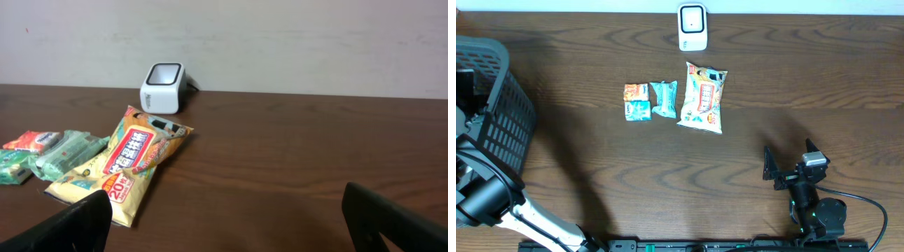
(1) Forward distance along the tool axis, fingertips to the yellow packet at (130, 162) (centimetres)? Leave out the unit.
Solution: 19.1
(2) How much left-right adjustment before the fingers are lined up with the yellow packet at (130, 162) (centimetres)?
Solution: 12.9 left
